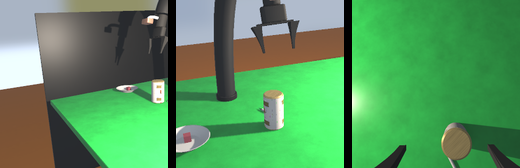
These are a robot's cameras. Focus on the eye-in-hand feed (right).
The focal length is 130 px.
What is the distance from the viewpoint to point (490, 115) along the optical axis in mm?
386

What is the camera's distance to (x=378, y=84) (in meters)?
0.455

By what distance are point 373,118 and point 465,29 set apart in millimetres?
428

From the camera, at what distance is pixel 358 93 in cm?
45.8

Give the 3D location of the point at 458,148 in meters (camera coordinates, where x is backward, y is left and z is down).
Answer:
(-0.270, -0.049, 0.137)

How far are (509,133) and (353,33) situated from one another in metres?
0.632

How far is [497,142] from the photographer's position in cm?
36.9

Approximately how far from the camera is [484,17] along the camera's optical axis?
452 mm

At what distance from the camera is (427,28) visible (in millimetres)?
473

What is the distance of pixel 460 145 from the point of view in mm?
270

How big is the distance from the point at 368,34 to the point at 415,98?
0.296 m

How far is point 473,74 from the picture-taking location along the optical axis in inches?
16.45

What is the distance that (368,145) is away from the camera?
420 mm

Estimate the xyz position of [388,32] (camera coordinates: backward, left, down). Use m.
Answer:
(-0.490, 0.167, -0.186)

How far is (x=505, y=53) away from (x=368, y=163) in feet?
1.798

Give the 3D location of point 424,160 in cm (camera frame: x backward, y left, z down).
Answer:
(-38.9, 3.0, 22.6)
